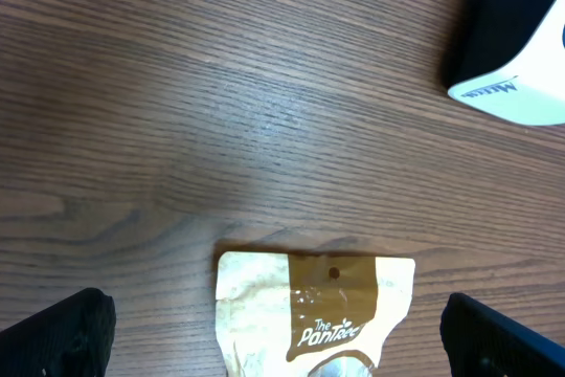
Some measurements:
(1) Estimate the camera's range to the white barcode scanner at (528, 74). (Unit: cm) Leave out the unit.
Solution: 17.7
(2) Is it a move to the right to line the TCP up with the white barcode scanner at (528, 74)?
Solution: yes
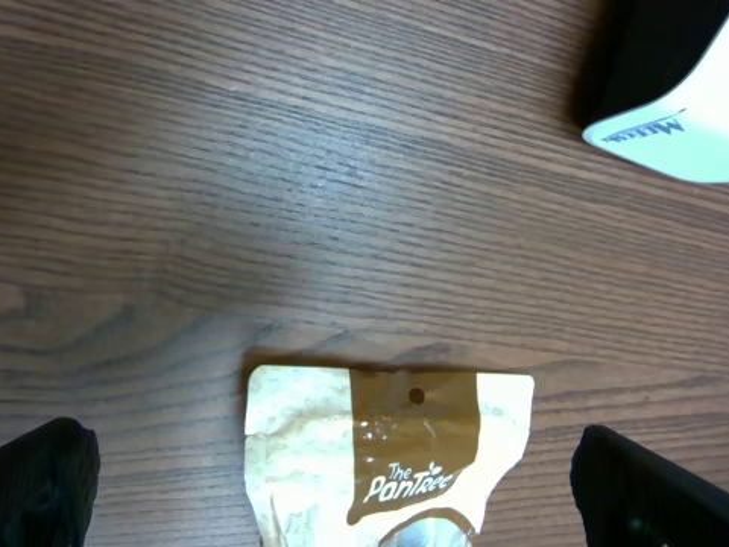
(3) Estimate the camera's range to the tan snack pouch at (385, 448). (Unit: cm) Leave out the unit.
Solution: 20.6
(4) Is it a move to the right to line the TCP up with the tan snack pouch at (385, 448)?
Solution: yes
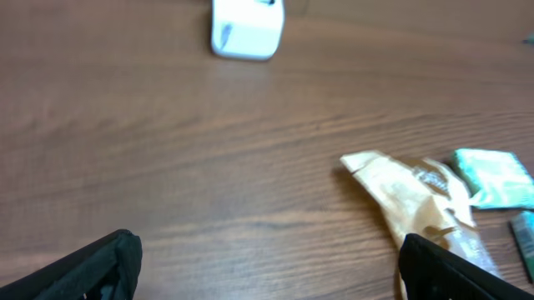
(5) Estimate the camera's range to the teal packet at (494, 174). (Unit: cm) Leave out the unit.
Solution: 31.7
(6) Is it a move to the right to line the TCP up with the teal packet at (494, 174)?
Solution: yes
